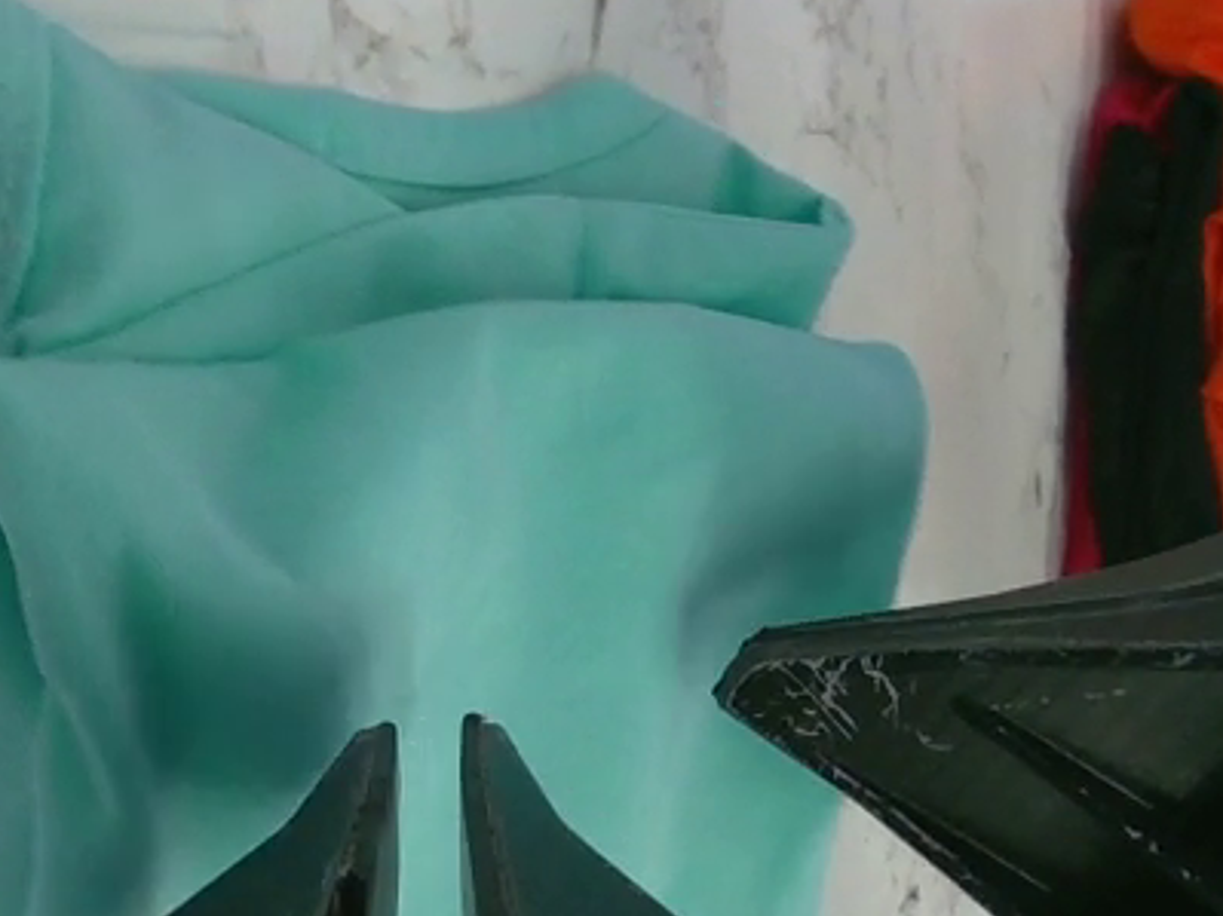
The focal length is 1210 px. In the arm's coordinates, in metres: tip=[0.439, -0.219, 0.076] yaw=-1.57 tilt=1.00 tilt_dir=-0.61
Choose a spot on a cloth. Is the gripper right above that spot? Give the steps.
Cloth: at (320, 415)
Where the gripper would land: (166, 683)
Offset right in the image ≈ 0.003 m
Offset up in the image ≈ 0.042 m
Image right, in the arm's axes = (cos(yaw), sin(yaw)) = (cos(-1.57), sin(-1.57)) = (0.001, -1.000)
Image up, in the arm's axes = (-sin(yaw), cos(yaw)) = (1.000, 0.001)
Move = offset right × image right + offset up × image up = 0.003 × (0.001, -1.000) + 0.042 × (1.000, 0.001) = (0.042, -0.003) m
New position = tip + move = (0.439, -0.219) + (0.042, -0.003) = (0.481, -0.222) m
Distance to move = √(0.042² + (-0.003)²) = 0.042 m
Lined up (within 0.02 m)? 0.042 ≥ 0.02, so no
